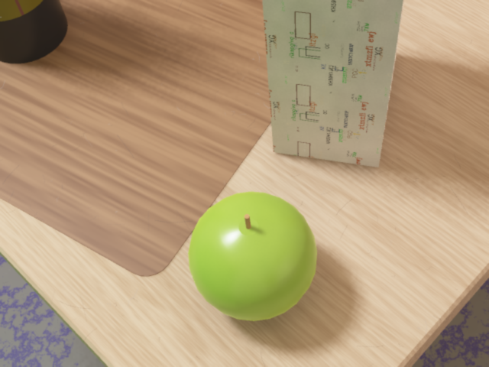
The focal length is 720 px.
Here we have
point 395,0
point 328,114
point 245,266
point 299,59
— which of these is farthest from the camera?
point 328,114

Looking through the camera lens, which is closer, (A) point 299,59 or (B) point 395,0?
(B) point 395,0

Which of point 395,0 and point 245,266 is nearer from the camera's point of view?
point 395,0

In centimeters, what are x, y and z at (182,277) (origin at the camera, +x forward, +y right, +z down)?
(39.9, -3.4, 5.2)

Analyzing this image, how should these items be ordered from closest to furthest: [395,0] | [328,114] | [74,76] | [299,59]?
[395,0], [299,59], [328,114], [74,76]

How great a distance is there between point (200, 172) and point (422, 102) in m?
0.145

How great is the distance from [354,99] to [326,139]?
0.136ft

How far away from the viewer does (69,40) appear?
1.642ft

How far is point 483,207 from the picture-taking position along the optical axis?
408mm

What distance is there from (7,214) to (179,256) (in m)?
0.110

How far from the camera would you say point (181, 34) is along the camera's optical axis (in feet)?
1.628

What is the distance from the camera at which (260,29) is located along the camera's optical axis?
49.3 centimetres

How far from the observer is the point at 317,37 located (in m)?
0.345

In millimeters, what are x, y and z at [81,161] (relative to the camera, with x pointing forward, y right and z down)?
(445, -101, -13)

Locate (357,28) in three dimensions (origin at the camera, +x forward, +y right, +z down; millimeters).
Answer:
(335, 52, -72)

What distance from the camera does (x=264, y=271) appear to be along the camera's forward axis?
33.7 centimetres

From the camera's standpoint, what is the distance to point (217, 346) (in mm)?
376

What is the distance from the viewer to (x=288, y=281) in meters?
0.343

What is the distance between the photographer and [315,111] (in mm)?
394

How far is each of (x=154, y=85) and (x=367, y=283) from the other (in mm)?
192

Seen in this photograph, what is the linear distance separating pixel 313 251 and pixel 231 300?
0.156 feet

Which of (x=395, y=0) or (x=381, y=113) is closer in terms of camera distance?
(x=395, y=0)
